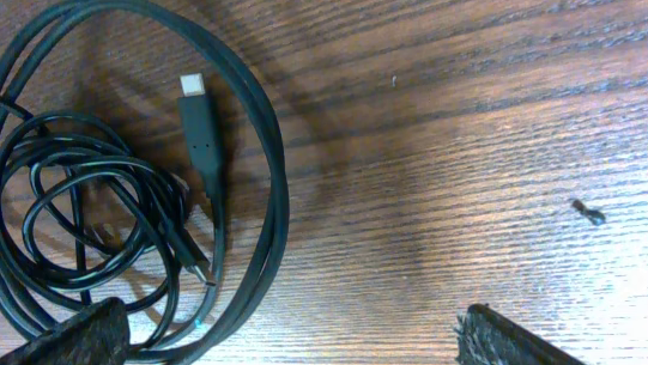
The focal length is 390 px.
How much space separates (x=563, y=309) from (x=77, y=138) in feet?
0.536

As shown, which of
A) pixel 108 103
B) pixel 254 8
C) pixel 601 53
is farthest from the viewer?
pixel 108 103

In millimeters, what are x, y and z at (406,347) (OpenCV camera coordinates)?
(26, 53, 127)

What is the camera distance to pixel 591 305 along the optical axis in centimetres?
10.8

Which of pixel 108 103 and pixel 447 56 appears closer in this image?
pixel 447 56

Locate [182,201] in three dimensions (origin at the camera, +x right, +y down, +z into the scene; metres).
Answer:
(-0.051, 0.007, 0.137)

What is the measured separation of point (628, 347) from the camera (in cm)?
10.8

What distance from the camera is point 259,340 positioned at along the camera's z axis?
0.476 feet

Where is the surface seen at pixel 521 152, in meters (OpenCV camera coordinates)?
(0.051, -0.008, 0.104)

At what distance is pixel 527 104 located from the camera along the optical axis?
0.331 feet

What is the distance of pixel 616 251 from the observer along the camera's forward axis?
0.103 m

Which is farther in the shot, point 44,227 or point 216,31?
point 44,227

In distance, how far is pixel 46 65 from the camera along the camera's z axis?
144 mm

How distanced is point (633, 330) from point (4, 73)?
217mm

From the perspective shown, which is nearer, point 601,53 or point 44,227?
point 601,53

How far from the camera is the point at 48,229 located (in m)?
0.166

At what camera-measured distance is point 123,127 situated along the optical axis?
14.0 cm

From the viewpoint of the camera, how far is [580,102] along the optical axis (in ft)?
0.319

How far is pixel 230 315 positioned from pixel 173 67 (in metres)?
0.087

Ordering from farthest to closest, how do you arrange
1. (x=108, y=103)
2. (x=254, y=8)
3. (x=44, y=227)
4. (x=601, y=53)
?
(x=44, y=227)
(x=108, y=103)
(x=254, y=8)
(x=601, y=53)

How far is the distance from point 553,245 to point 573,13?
58 mm

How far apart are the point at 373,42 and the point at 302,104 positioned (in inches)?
1.06
